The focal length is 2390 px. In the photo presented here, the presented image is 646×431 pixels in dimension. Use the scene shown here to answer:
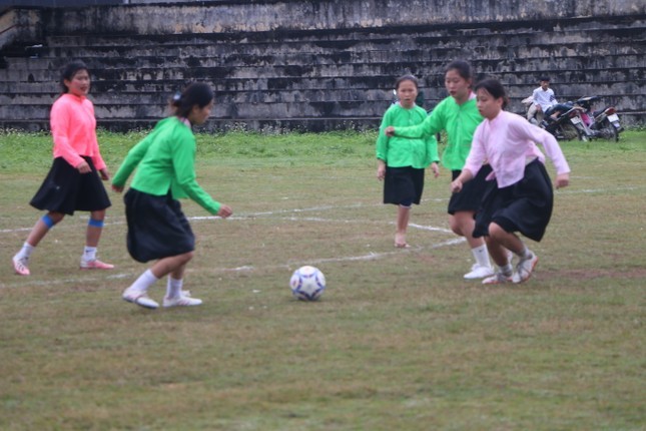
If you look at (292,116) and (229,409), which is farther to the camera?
(292,116)

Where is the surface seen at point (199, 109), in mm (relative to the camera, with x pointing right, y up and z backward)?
(-782, 671, -15156)

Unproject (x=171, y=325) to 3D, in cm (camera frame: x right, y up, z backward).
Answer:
(-89, -65, -1409)

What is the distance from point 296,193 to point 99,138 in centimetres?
2118

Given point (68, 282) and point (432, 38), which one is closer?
point (68, 282)

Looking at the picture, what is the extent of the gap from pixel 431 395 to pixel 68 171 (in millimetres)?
8846

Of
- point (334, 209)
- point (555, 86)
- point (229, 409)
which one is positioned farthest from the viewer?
point (555, 86)

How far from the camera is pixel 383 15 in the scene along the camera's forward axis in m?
56.6

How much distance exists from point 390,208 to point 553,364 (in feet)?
50.2

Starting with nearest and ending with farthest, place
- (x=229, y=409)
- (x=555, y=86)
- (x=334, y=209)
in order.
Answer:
(x=229, y=409) < (x=334, y=209) < (x=555, y=86)

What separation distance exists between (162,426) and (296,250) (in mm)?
10790

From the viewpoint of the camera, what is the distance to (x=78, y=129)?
19.1 metres

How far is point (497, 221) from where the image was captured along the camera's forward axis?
16344 millimetres

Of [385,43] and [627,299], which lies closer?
[627,299]

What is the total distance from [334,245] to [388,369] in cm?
957

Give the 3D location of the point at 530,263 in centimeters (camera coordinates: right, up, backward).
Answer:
(146, -34, -1686)

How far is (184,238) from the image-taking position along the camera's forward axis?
1491 centimetres

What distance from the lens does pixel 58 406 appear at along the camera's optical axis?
1054 centimetres

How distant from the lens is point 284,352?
12477 millimetres

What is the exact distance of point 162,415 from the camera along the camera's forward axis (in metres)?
10.2

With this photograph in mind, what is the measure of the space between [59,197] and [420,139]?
3.86m

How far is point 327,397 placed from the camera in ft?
35.1

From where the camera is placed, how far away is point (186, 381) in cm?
1134
